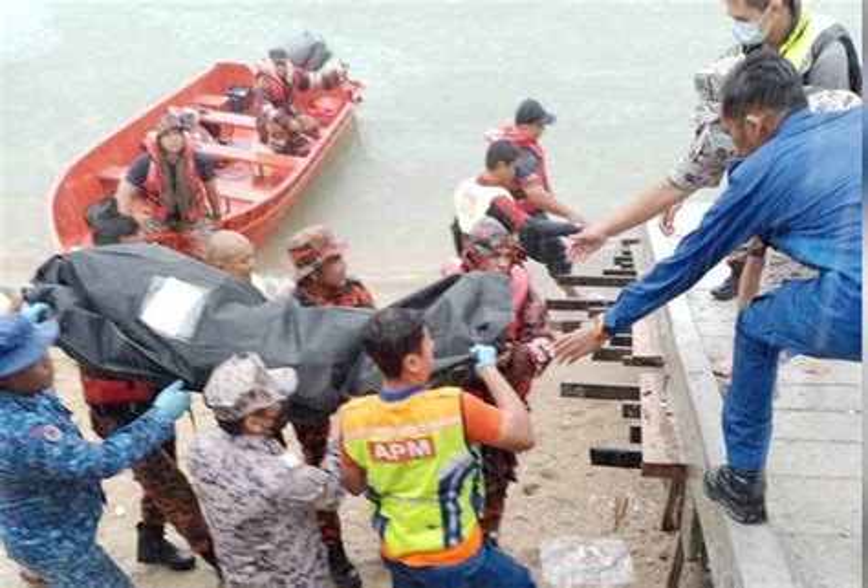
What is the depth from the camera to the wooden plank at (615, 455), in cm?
525.8
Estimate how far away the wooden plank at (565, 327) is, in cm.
692.2
